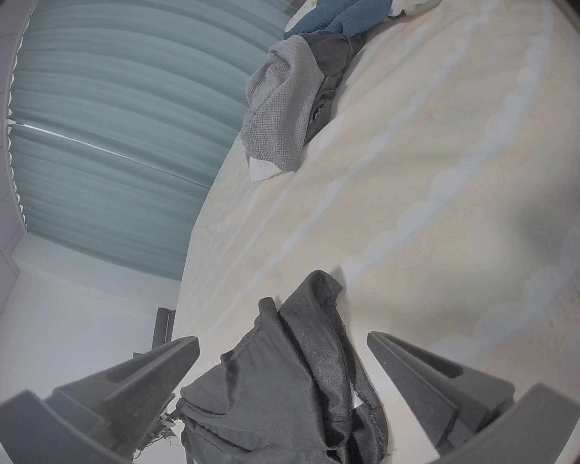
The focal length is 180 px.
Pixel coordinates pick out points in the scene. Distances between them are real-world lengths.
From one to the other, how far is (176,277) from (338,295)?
9.201 ft

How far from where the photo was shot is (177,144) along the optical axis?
4.189 ft

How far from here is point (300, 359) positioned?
120 mm

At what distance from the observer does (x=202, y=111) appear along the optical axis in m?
1.17

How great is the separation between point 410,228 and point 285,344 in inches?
4.97

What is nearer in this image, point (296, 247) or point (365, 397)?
point (365, 397)

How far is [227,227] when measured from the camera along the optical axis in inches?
17.93

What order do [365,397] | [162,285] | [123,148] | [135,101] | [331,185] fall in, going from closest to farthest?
1. [365,397]
2. [331,185]
3. [135,101]
4. [123,148]
5. [162,285]

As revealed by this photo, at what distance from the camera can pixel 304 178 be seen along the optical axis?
0.22 m

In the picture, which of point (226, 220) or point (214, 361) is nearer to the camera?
point (214, 361)

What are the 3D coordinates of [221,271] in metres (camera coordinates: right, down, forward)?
(-0.149, 0.085, 0.382)

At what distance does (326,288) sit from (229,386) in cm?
18.9

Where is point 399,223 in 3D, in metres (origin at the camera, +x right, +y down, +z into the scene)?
(0.072, -0.006, 0.113)

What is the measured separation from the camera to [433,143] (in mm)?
105

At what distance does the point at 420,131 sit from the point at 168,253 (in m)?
2.50

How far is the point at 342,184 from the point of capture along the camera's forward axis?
0.554 feet

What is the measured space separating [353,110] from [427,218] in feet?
0.50

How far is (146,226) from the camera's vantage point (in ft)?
5.52

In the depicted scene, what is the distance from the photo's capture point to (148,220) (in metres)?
1.64

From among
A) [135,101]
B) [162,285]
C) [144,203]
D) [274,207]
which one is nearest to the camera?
[274,207]

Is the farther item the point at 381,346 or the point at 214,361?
the point at 214,361

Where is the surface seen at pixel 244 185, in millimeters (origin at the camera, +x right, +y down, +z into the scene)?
(-113, -118, 453)

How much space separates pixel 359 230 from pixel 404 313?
68mm
